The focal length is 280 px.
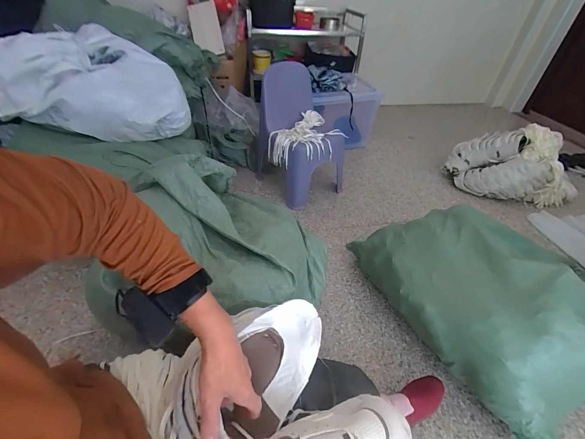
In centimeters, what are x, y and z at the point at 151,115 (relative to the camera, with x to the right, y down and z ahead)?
(-52.5, -38.5, 104.4)

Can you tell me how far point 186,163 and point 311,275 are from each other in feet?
1.50

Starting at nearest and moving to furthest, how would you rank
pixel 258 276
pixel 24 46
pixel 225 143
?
pixel 258 276 → pixel 24 46 → pixel 225 143

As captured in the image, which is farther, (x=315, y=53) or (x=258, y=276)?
(x=315, y=53)

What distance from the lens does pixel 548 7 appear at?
1.81 metres

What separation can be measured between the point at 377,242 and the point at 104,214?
35.36 inches

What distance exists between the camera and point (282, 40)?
1.79 metres

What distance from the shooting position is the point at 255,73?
1.82 m

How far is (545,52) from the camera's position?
1942 millimetres

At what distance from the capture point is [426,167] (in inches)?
67.75

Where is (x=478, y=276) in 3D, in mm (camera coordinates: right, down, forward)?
(516, 159, 780)

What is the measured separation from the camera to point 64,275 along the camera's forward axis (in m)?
1.04

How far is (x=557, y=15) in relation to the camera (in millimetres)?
1797

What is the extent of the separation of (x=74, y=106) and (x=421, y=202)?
1.53 metres

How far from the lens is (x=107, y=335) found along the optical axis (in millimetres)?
898

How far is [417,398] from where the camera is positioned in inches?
28.79

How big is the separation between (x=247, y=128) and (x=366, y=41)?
0.95 m

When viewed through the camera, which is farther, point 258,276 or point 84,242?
point 258,276

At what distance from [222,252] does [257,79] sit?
5.195ft

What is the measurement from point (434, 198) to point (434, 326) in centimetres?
90.8

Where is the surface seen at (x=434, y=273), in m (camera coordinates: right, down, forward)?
(0.432, 0.166, 0.857)

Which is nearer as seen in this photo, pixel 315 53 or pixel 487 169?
pixel 487 169

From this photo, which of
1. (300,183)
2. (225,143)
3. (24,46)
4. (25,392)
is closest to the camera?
(25,392)
